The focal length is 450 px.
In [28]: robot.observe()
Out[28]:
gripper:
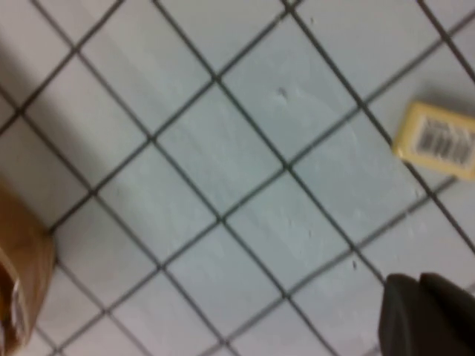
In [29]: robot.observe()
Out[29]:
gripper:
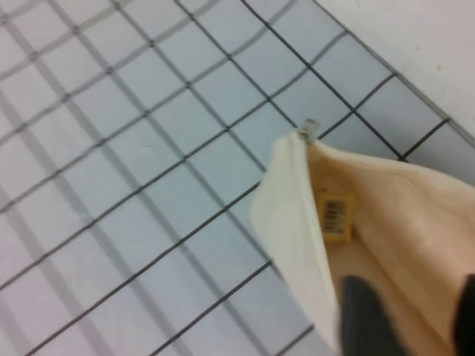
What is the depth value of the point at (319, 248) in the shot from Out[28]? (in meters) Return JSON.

{"answer_m": 0.225}

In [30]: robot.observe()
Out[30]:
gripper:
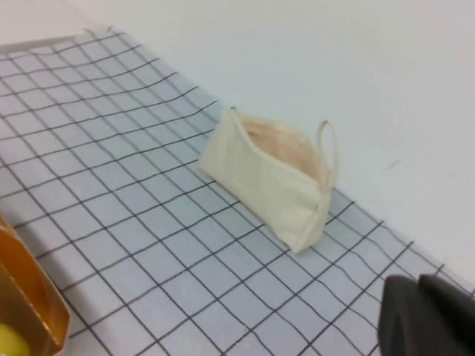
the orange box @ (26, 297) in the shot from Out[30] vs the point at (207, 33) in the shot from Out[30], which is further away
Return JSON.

{"answer": "point at (207, 33) in the shot from Out[30]"}

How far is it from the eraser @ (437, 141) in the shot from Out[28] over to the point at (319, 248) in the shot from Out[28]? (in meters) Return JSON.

{"answer_m": 0.074}

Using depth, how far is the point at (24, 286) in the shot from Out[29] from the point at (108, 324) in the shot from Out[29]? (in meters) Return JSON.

{"answer_m": 0.074}

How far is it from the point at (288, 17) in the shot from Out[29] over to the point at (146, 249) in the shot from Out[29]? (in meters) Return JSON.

{"answer_m": 0.235}

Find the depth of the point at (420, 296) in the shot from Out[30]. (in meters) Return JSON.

{"answer_m": 0.101}

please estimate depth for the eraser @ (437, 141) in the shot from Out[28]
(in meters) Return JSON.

{"answer_m": 0.200}

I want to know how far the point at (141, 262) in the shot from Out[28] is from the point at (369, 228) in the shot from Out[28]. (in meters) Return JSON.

{"answer_m": 0.116}

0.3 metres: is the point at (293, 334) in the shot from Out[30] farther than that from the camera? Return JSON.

{"answer": true}

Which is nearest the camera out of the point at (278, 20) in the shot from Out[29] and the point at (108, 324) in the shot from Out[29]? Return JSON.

{"answer": "point at (108, 324) in the shot from Out[29]"}

